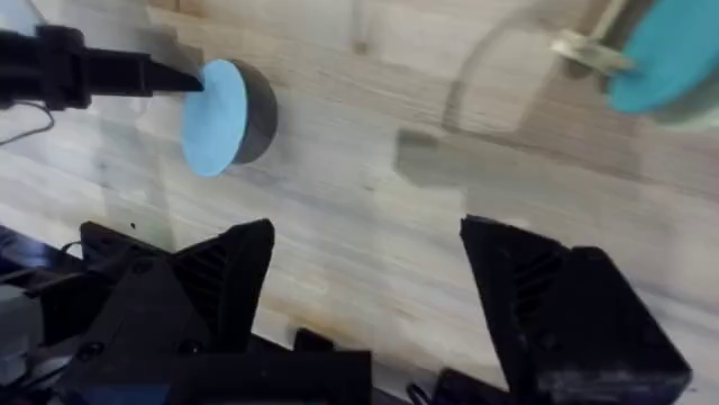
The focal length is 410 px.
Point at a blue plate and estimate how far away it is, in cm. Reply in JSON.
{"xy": [216, 106], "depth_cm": 40.6}
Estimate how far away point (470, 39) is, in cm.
33.4
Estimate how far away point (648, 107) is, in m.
0.229
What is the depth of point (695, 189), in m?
0.313
